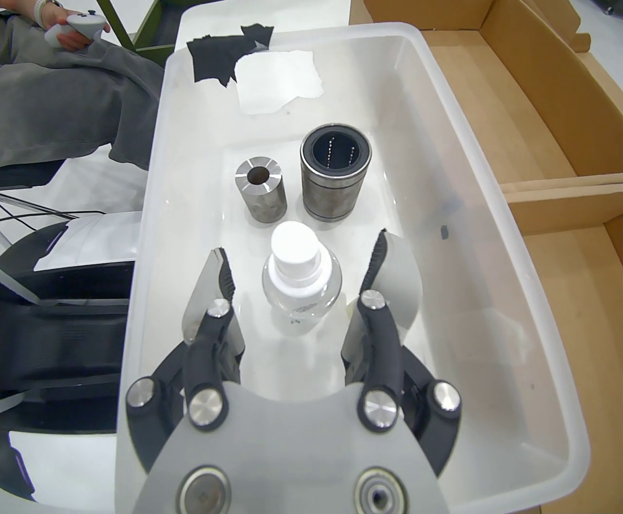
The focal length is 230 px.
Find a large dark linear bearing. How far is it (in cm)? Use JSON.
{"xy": [335, 174], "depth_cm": 15.8}
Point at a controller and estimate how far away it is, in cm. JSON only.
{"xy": [78, 26], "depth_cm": 38.0}
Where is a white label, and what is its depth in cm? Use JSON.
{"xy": [280, 82], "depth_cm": 20.0}
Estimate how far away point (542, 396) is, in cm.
9.2
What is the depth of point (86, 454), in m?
0.344
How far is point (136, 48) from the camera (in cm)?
56.2
